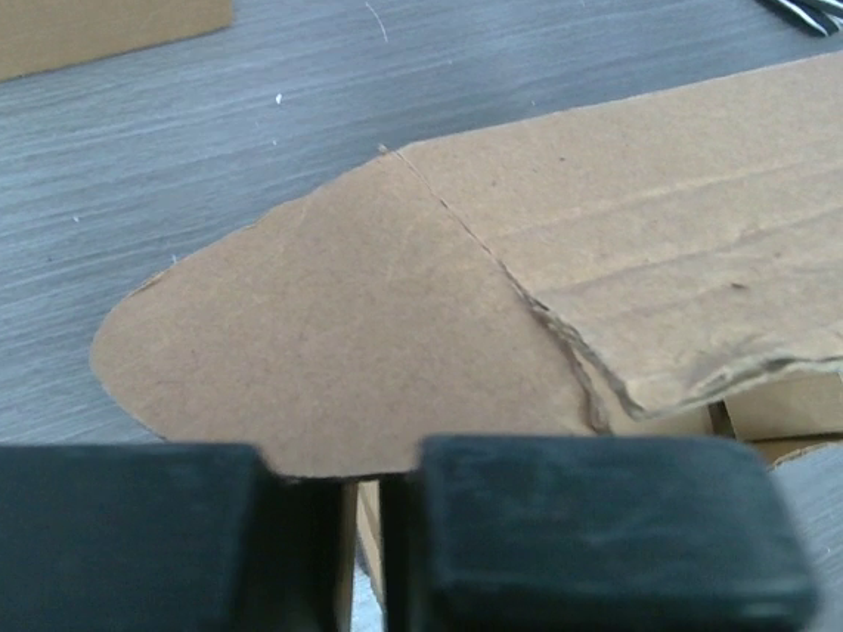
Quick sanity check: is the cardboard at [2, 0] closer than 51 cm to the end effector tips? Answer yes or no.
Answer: Yes.
